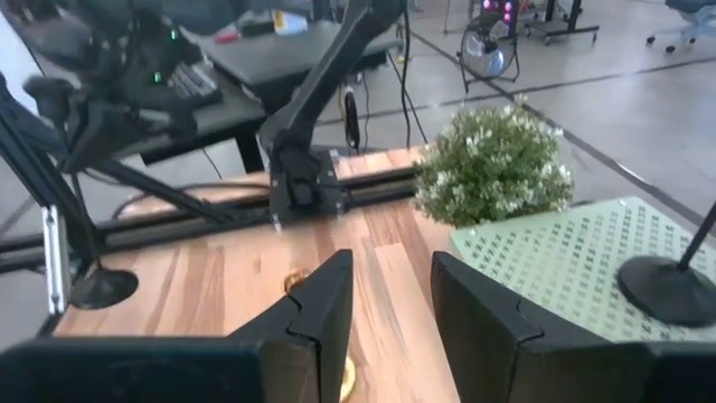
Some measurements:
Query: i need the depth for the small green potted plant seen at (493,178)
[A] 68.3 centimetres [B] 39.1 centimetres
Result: B
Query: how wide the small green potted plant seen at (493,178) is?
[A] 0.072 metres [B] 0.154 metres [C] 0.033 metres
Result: B
